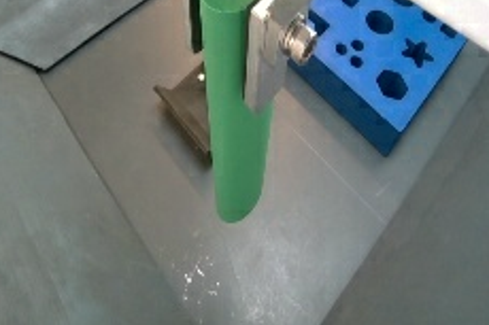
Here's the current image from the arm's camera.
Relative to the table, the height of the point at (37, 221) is 9 cm.
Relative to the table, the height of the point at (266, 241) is 0 cm.
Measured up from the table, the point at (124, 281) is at 5 cm.
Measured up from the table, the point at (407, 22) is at 5 cm.
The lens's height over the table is 42 cm.
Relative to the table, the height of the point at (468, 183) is 5 cm.
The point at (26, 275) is 11 cm above the table.
